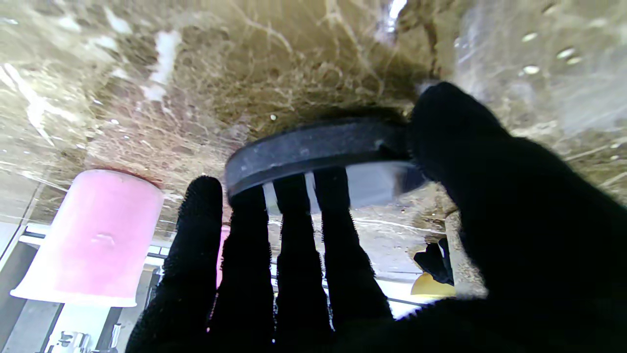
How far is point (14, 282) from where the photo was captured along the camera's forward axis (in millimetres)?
473

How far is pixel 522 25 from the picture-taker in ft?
0.231

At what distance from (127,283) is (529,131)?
0.738 ft

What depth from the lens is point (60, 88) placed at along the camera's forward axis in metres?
0.109

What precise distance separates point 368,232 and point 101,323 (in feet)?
1.778

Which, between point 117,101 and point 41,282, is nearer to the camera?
point 117,101

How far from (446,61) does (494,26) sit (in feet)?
0.047

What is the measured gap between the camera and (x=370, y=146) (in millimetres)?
83

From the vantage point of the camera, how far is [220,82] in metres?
0.098

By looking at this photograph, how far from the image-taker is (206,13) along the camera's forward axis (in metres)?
0.075

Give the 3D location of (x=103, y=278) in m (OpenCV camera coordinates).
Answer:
(-0.116, 0.059, 0.152)

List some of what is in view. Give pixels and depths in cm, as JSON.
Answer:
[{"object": "pink cup", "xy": [87, 235], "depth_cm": 15.5}, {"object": "black round lid", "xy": [314, 146], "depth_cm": 8.3}]

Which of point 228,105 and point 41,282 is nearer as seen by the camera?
point 228,105

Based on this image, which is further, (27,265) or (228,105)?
(27,265)

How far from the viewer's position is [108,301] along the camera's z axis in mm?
158

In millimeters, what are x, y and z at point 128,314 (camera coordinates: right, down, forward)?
(-339, 267, 510)

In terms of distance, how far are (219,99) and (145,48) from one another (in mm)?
29

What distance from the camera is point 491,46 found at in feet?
0.252
